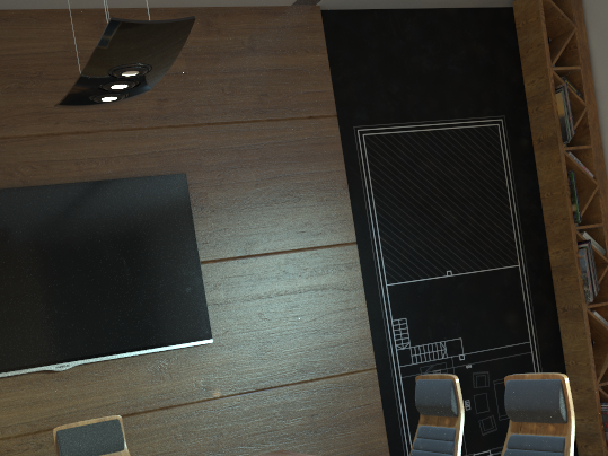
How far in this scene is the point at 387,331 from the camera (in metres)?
7.49

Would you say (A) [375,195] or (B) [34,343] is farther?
(A) [375,195]

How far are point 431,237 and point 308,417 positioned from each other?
1739mm

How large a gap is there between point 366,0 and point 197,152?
68.6 inches

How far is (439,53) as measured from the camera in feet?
26.2

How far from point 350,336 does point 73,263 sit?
2.04 meters

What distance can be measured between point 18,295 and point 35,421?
0.81 m

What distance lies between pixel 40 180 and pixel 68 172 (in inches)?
7.4

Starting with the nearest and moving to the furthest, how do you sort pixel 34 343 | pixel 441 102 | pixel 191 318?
pixel 34 343, pixel 191 318, pixel 441 102

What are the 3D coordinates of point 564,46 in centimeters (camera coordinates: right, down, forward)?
(201, -139, 787)

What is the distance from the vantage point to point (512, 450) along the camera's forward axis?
4213 mm

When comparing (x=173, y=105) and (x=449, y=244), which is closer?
(x=173, y=105)

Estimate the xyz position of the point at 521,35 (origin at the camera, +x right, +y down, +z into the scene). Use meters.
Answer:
(1.71, -1.50, 8.04)

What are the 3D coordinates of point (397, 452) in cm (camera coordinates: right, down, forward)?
(70, 168, 738)

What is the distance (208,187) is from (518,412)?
3.38 metres

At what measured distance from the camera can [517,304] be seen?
797 centimetres

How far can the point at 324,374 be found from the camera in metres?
7.13

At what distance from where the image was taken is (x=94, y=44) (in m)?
6.83

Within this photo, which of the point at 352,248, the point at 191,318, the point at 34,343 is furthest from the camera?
the point at 352,248

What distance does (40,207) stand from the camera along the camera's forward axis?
21.2 ft

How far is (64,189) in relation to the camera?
6547mm

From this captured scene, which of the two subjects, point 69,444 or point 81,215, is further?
point 81,215

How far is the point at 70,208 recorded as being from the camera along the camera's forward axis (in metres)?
6.54
